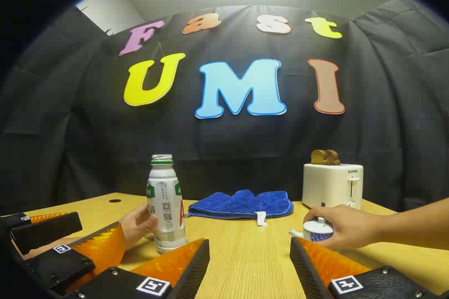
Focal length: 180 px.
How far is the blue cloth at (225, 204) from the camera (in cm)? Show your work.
True size ≈ 31.2 cm
Endpoints: (190, 205), (291, 203)
Apparent size = √((291 − 190)² + (205 − 203)²) = 101 px
Depth = focal length × true size ÷ apparent size = 180 × 31.2 ÷ 101 = 55.6 cm
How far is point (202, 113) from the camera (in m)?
0.650
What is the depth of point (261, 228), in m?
0.403
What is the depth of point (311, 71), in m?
0.649
